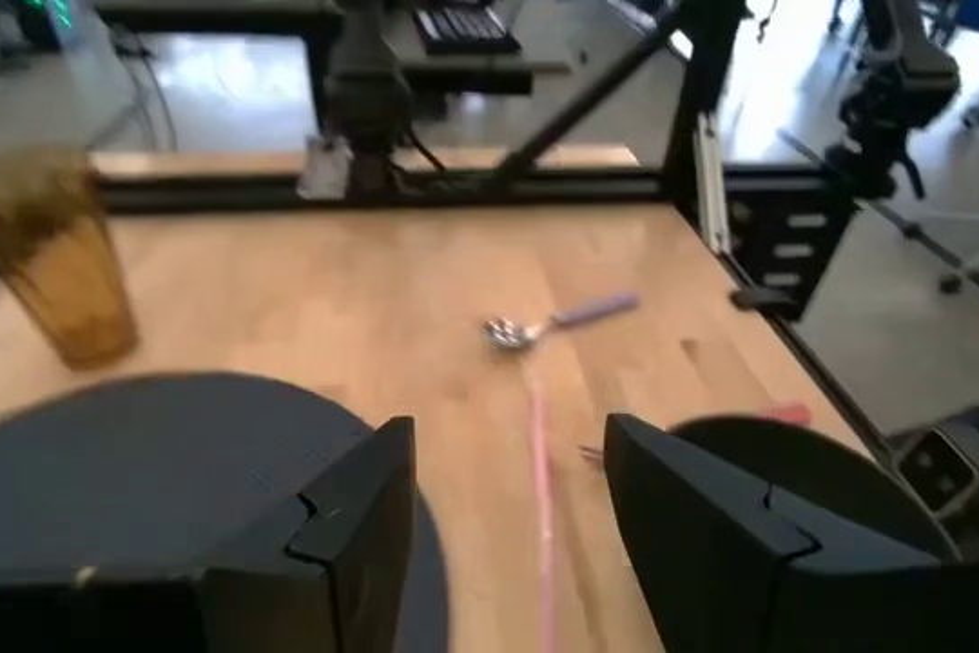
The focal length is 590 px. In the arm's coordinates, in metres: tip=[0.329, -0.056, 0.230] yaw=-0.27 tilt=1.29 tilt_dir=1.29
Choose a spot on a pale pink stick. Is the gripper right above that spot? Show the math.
Pale pink stick: at (542, 483)
Spot straight below the gripper: below the image
Error right in the image ≈ 0.058 m
Error up in the image ≈ 0.178 m
Image right, in the arm's axes = (cos(yaw), sin(yaw)) = (cos(-0.27), sin(-0.27)) = (0.964, -0.267)
Image up, in the arm's axes = (-sin(yaw), cos(yaw)) = (0.267, 0.964)
Move = error right × image right + error up × image up = 0.058 × (0.964, -0.267) + 0.178 × (0.267, 0.964) = (0.103, 0.156) m
Target = tip + move = (0.329, -0.056) + (0.103, 0.156) = (0.432, 0.100) m
Length of the move = √(0.103² + 0.156²) = 0.187 m
Lined up (within 0.02 m)? 0.187 ≥ 0.02, so no
